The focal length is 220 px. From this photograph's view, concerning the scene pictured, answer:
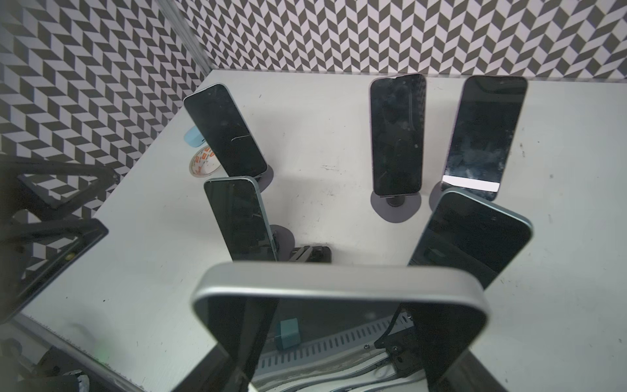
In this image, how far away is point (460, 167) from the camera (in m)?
0.29

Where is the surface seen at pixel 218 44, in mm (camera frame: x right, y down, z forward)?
(-344, -446, 640)

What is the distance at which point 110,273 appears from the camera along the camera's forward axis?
42.5 cm

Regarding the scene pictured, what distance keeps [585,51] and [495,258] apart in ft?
1.71

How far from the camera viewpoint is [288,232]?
0.39 metres

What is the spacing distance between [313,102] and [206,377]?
1.877 ft

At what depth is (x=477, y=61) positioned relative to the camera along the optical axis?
18.76 inches

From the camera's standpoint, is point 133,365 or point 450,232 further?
point 133,365

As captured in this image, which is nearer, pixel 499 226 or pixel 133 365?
pixel 499 226

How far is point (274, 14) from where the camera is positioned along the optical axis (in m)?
0.53

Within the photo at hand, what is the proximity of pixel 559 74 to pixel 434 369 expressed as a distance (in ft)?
2.13

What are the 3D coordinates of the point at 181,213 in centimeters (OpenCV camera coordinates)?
(-32.9, 1.7, 46.2)

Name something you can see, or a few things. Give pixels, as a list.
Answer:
- grey-edged phone [339, 282]

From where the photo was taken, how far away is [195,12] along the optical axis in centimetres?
58.4

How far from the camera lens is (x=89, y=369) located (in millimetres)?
337

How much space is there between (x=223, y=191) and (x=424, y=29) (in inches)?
19.85

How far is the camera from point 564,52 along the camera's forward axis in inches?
16.54
